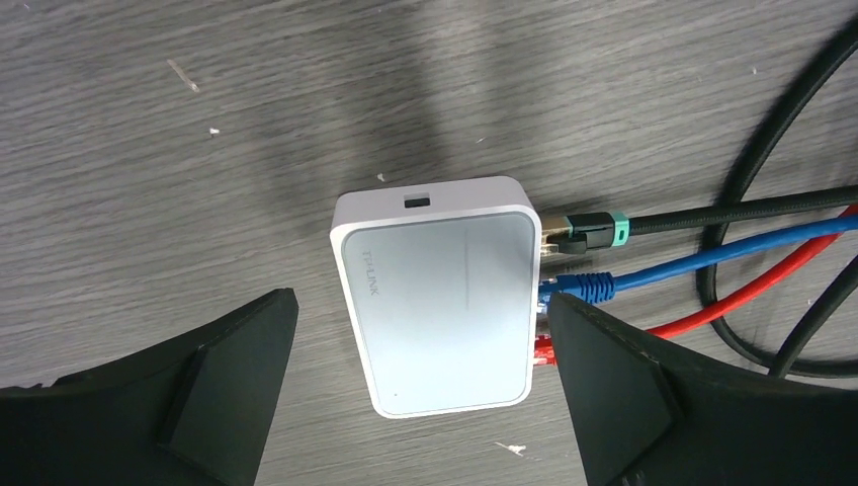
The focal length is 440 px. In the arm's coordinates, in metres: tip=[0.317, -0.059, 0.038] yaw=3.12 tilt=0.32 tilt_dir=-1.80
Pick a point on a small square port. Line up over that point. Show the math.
Small square port: pixel (418, 199)
Spot straight below the gripper: (419, 293)
Gap right in the picture ≈ 0.001 m
Gap up in the picture ≈ 0.030 m
Picture right, in the arm's axes = (cos(yaw), sin(yaw)) = (cos(3.12), sin(3.12)) = (-1.000, 0.022)
Picture up, in the arm's axes = (-sin(yaw), cos(yaw)) = (-0.022, -1.000)
Move = gap right × picture right + gap up × picture up = 0.001 × (-1.000, 0.022) + 0.030 × (-0.022, -1.000) = (-0.002, -0.030) m
New position = tip + move = (0.317, -0.059) + (-0.002, -0.030) = (0.315, -0.089) m
Distance to move = √((-0.002)² + (-0.030)²) = 0.030 m
Lined up before the move (within 0.02 m)? 0.030 ≥ 0.02, so no
